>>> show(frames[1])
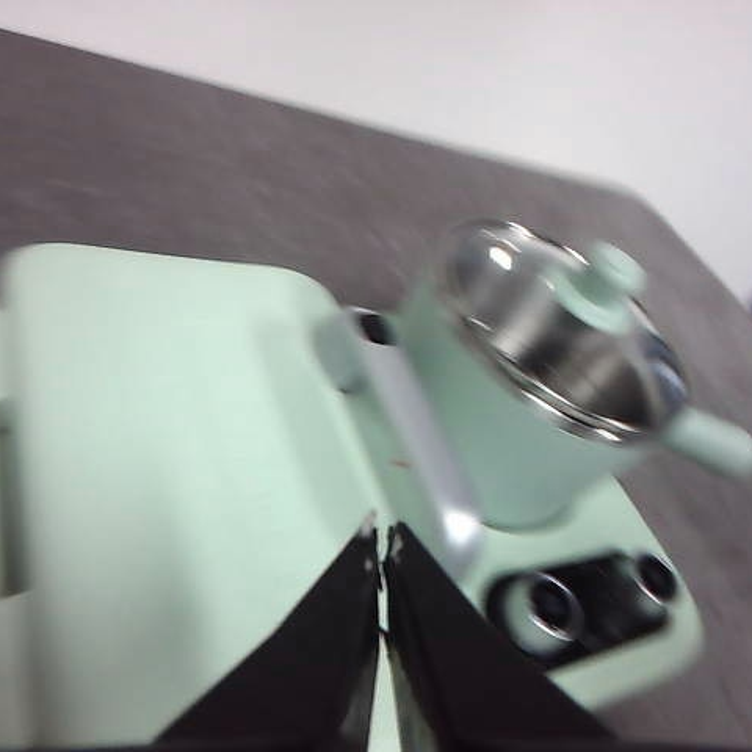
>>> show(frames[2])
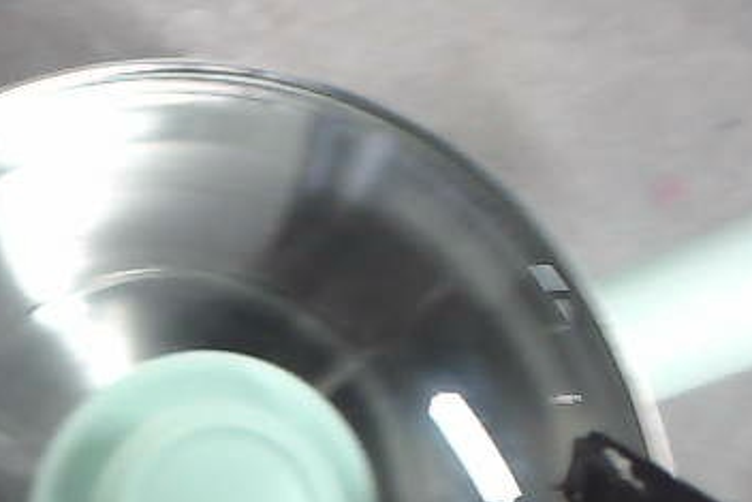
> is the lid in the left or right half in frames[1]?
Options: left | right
right
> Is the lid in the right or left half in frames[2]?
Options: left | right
left
